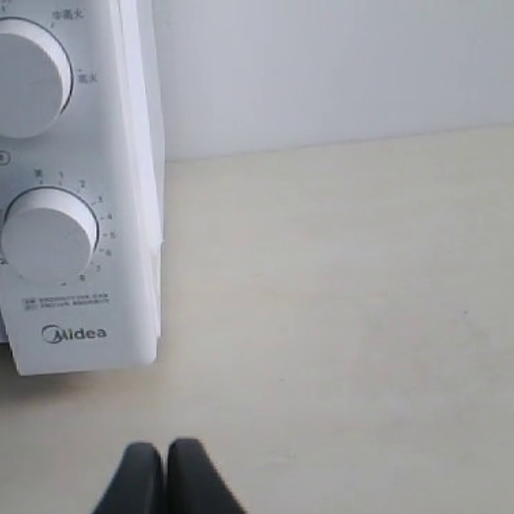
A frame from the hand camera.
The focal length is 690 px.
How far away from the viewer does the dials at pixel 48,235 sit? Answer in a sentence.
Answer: Measured from the camera, the dials at pixel 48,235 are 31.9 centimetres away.
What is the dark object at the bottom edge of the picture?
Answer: It looks like the two black fingers of the gripper.
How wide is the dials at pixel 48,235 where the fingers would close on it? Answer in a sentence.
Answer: Width-wise, the dials at pixel 48,235 comes in at 4.3 centimetres.
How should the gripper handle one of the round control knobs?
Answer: Grip it gently around its rim and turn it slowly without pulling it outward.
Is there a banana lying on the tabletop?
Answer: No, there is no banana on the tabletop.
